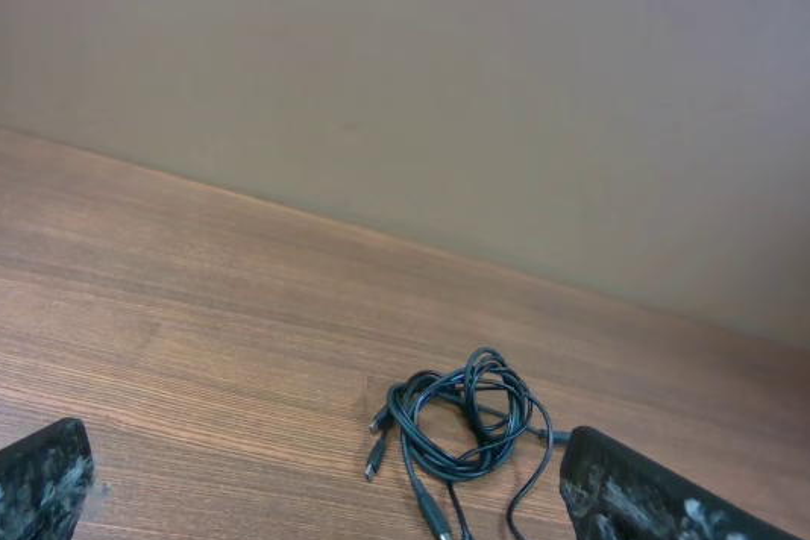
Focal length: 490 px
To land the fingertips on the small plug near (378, 454), translate the gripper 0.03 m to the right, 0.17 m down and 0.16 m forward.
